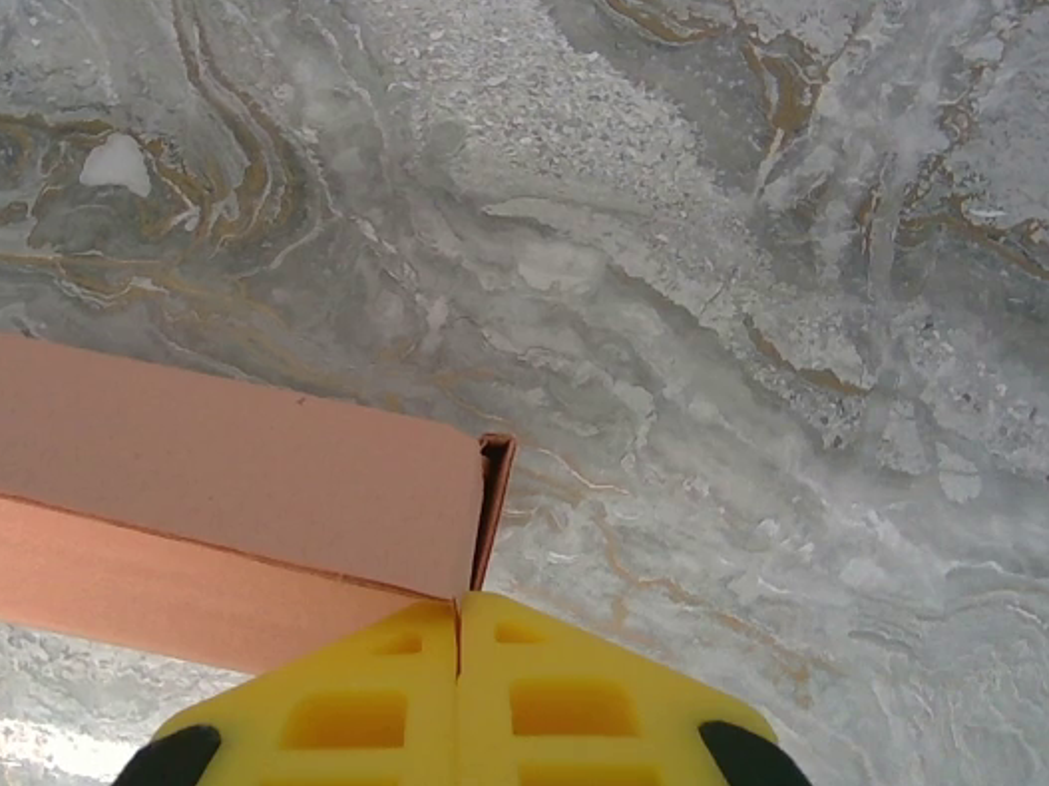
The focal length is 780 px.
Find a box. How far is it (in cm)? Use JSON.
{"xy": [188, 514], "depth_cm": 9.4}
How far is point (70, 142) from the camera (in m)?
0.231
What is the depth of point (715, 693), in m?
0.067
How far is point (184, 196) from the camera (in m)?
0.228
